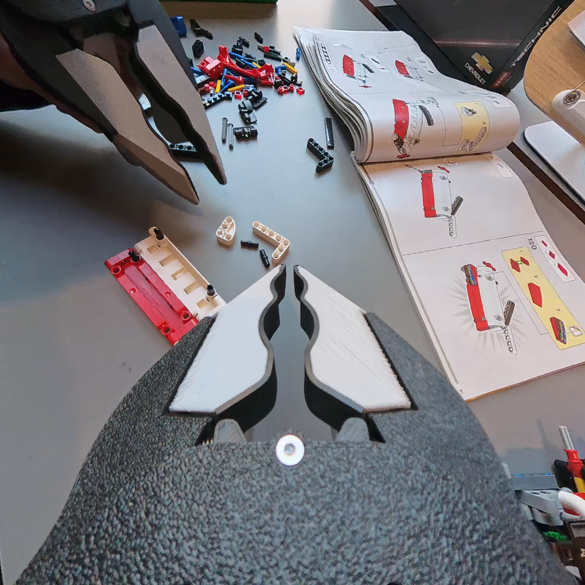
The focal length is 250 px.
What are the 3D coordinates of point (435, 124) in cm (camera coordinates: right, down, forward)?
(15.0, -17.6, 25.7)

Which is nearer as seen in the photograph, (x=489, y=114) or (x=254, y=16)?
(x=489, y=114)

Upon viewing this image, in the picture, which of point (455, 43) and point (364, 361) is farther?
point (455, 43)

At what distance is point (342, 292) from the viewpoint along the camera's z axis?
21.8 centimetres

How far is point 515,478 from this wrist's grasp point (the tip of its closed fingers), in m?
0.212

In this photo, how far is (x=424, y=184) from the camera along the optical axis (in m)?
0.268

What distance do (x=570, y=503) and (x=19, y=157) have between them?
470 mm

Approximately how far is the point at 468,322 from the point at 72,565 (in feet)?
0.875

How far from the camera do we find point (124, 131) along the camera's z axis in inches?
6.25

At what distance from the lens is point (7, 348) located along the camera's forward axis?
16.8 centimetres

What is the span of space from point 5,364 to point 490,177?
47.4cm

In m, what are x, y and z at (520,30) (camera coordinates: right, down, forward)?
(0.290, -0.333, 0.312)

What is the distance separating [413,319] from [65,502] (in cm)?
26.7

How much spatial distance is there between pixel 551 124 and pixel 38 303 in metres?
0.644

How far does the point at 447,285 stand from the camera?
0.234 meters

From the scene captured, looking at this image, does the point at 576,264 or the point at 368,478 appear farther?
the point at 576,264

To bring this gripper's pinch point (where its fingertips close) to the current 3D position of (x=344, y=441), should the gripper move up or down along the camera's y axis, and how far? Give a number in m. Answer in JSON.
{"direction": "down", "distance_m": 0.048}

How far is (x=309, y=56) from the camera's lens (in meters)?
0.329

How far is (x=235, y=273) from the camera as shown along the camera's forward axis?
0.694 ft

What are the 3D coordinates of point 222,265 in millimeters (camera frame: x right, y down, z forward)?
(-61, -23, 213)

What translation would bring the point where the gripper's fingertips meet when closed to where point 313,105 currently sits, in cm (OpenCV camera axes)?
(2.6, -22.1, 15.5)

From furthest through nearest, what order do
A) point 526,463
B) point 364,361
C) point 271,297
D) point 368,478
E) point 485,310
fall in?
point 485,310
point 526,463
point 271,297
point 364,361
point 368,478

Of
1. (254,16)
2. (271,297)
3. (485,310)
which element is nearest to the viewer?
(271,297)

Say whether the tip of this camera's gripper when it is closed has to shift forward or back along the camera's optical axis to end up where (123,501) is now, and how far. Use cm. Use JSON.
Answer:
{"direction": "back", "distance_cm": 10.9}

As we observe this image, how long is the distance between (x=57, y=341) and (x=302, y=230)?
21.0 centimetres

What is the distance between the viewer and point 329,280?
221 mm

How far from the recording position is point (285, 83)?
314mm
